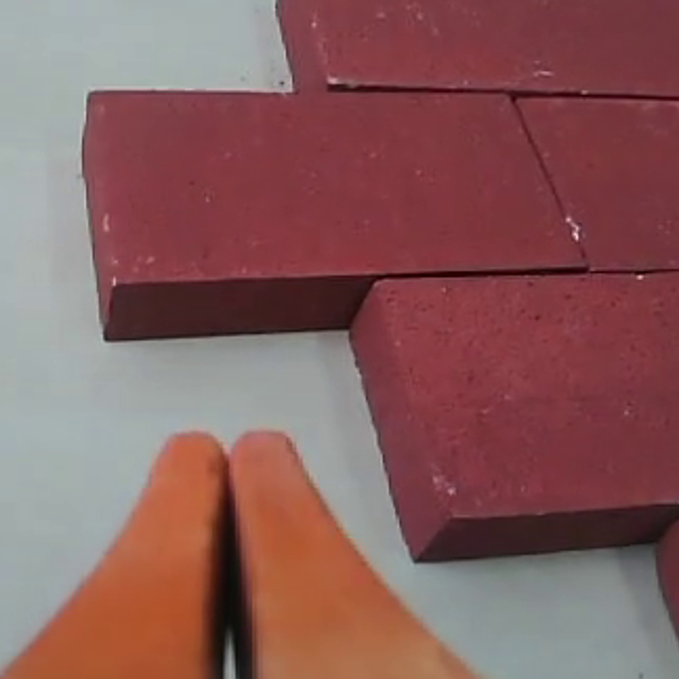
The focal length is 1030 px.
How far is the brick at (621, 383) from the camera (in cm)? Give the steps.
Actual span ~ 12.6 cm
Edges: (613, 276), (633, 542)
Span in the image = sqrt((633 - 613)**2 + (542 - 276)**2) = 267 px
Distance = focal length * actual span / span in the image = 1030 * 12.6 / 267 = 48.6 cm
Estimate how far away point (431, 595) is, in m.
0.448
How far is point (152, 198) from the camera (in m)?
0.487
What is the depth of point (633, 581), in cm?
47.1
